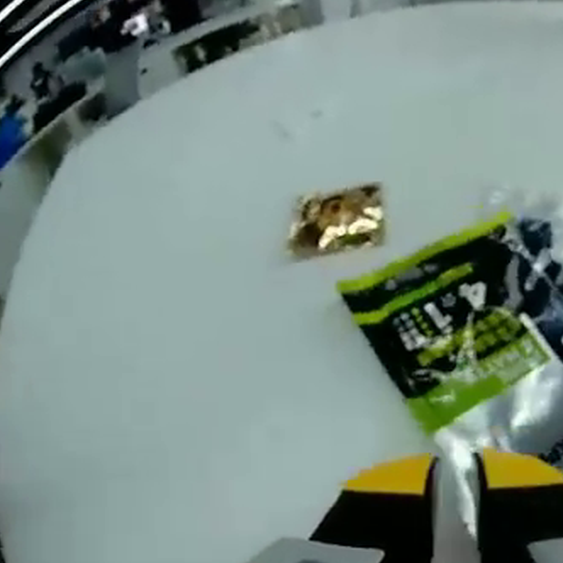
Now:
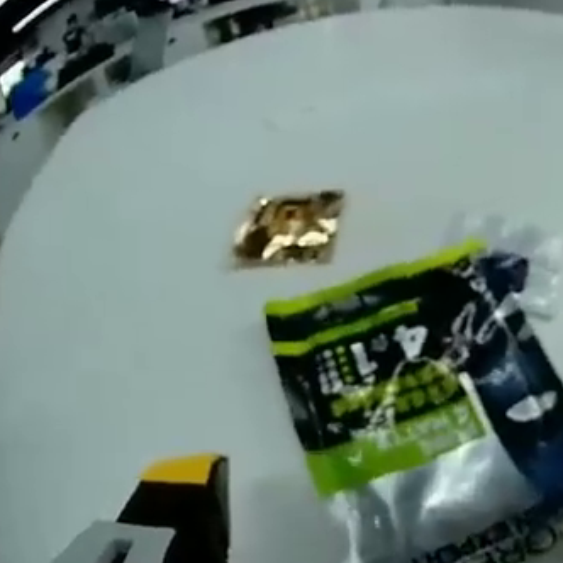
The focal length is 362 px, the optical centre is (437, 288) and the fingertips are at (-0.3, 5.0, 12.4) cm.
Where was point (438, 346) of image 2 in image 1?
[497, 296]
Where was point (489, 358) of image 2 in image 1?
[539, 301]
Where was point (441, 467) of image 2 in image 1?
[520, 390]
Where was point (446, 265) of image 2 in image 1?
[488, 233]
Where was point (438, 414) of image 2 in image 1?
[509, 349]
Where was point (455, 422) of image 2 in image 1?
[523, 353]
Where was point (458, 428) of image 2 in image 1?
[527, 357]
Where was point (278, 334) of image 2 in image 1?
[356, 307]
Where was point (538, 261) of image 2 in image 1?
[558, 223]
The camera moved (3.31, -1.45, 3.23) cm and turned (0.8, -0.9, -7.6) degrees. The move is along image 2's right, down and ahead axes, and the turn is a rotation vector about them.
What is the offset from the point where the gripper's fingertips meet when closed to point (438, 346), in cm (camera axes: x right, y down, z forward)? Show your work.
Match in image 1: (497, 296)
Lens distortion: small
Without the rotation = (497, 296) rotated by (-0.8, 0.9, 7.6) degrees = (501, 309)
Disparity in x = 501 − 438 = 63 px
Pixels from centre = 501 − 437 = 64 px
Depth = (focal length × move right − pixels from centre × move ahead) / disparity = (362 × 3.31 − 64 × 3.23) / 63 = (1198.22 − 206.72) / 63 = 991.5 / 63 = 15.7 cm
Right of the camera = (x − centre x) × depth / focal length = (438 − 437) × 15.7 / 362 = 0.0 cm
Down from the camera = (y − centre y) × depth / focal length = (346 − 288) × 15.7 / 362 = 2.5 cm
From the fingertips = (right, down, depth) − fingertips = (0.0, 2.5, 15.7) − (-0.3, 5.0, 12.4) = (0.3, -2.5, 3.3) cm
Is that point where the fingertips would close? no
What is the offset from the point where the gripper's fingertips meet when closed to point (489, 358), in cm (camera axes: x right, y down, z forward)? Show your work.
Match in image 1: (539, 301)
Lens distortion: small
Without the rotation = (539, 301) rotated by (-0.8, 0.9, 7.6) degrees = (542, 320)
Disparity in x = 542 − 489 = 53 px
Pixels from centre = 542 − 437 = 105 px
Depth = (focal length × move right − pixels from centre × move ahead) / disparity = (362 × 3.31 − 105 × 3.23) / 53 = (1198.22 − 339.15) / 53 = 859.07 / 53 = 16.2 cm
Right of the camera = (x − centre x) × depth / focal length = (489 − 437) × 16.2 / 362 = 2.3 cm
Down from the camera = (y − centre y) × depth / focal length = (358 − 288) × 16.2 / 362 = 3.1 cm
From the fingertips = (right, down, depth) − fingertips = (2.3, 3.1, 16.2) − (-0.3, 5.0, 12.4) = (2.6, -1.9, 3.8) cm
Is that point where the fingertips would close? no
